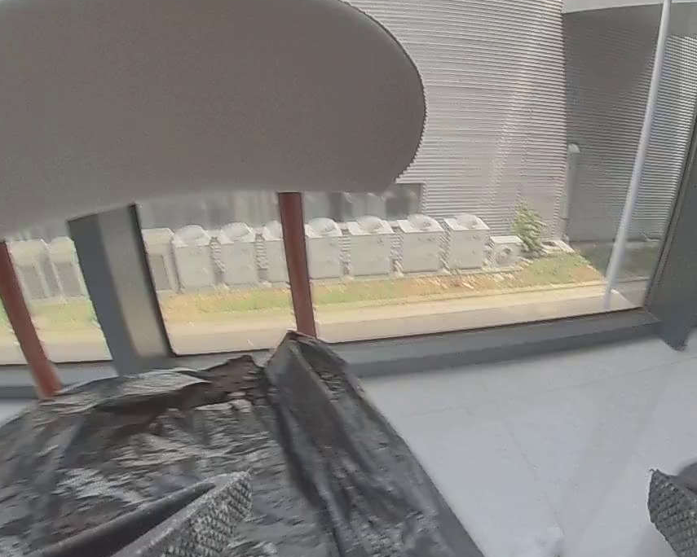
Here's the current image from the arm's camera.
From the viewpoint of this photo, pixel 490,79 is 794 millimeters away.
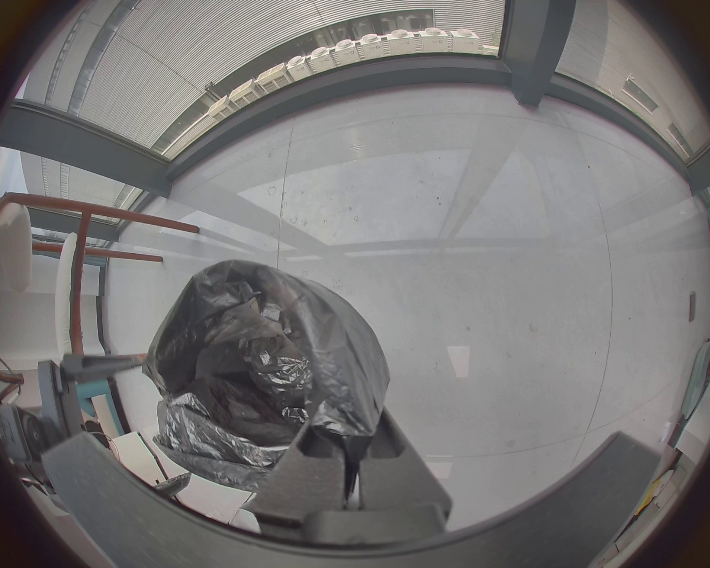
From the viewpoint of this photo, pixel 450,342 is 327 millimeters away.
